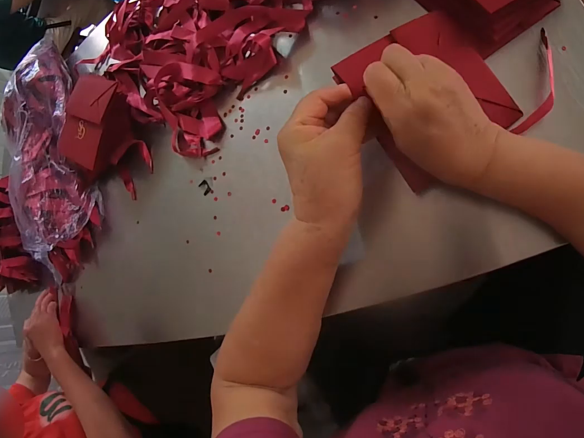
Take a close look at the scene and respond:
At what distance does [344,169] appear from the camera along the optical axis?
0.253 metres

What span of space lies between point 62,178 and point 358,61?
1.771ft

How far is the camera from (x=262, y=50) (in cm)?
37.7

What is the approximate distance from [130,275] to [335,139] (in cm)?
40.3

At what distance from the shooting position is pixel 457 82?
227 millimetres

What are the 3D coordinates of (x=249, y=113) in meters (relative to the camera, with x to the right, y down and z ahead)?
(-0.054, -0.128, 0.408)

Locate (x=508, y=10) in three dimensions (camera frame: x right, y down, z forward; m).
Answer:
(0.206, -0.206, 0.241)

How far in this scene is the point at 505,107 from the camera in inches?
10.44

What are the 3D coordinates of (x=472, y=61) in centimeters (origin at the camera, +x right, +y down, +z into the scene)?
(17.1, -15.3, 27.3)

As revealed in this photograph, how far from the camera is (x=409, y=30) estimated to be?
28.1 cm

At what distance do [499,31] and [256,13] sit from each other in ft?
0.980

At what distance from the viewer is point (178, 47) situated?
45.5 centimetres

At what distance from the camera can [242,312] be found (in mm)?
309

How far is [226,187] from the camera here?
1.361 ft

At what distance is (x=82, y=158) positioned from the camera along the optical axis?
0.474 m
